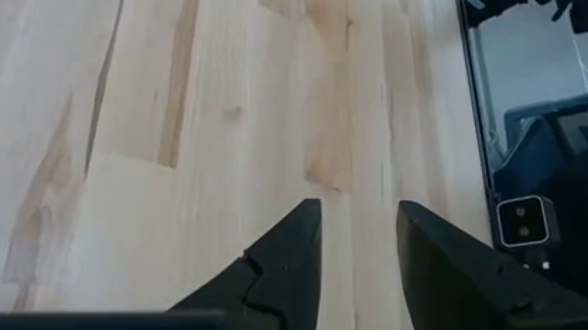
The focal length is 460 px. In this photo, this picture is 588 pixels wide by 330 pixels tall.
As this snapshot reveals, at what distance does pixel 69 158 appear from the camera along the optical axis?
0.718 ft

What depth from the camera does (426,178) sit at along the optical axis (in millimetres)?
392

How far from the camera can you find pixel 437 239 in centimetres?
8.1

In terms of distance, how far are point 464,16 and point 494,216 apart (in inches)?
9.83

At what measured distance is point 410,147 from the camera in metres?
0.39

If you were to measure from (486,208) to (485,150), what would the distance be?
0.216 ft

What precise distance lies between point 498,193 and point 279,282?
0.43m

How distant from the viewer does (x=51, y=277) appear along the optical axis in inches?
7.98

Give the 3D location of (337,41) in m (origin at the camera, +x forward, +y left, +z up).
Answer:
(0.365, -0.035, 0.100)

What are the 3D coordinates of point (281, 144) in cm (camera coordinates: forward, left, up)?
(30.1, 0.7, 1.4)

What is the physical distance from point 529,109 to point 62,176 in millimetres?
1614

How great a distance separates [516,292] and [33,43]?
23.5 cm

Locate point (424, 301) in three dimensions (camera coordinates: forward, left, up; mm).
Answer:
(85, -24, -25)

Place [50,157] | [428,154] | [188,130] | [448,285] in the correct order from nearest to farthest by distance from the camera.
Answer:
[448,285]
[50,157]
[188,130]
[428,154]

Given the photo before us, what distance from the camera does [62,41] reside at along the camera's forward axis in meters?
0.23

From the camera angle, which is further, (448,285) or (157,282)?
(157,282)

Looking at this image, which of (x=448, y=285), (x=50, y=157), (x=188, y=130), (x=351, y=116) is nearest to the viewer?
(x=448, y=285)

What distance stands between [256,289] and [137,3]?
0.24m

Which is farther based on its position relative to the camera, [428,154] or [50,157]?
[428,154]

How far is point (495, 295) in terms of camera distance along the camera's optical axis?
6.2cm

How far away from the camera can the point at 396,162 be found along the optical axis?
1.217 ft

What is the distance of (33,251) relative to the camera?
0.20m
